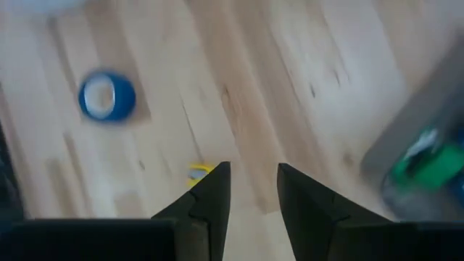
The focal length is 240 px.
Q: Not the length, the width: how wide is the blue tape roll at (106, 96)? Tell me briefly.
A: Width-wise, the blue tape roll at (106, 96) comes in at 6.9 cm.
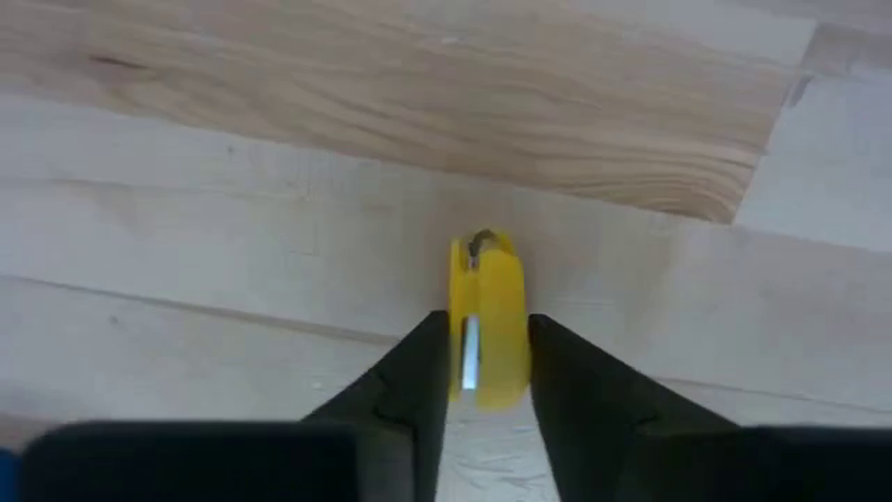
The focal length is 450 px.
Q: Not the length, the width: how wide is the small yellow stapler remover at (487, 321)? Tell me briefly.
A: Width-wise, the small yellow stapler remover at (487, 321) comes in at 1.7 cm.
